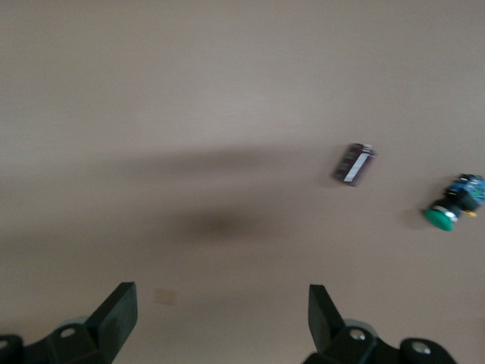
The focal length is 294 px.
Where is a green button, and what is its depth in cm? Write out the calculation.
Pixel: (455, 206)
Endpoints: (445, 189), (470, 215)
Span in pixels = √((470 − 445)² + (215 − 189)²) = 36 px
Actual span ≈ 4.6 cm
Depth = focal length × actual span / span in pixels = 294 × 4.6 / 36 = 37.6 cm
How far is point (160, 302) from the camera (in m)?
0.416
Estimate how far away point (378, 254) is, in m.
0.418
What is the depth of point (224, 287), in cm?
41.7
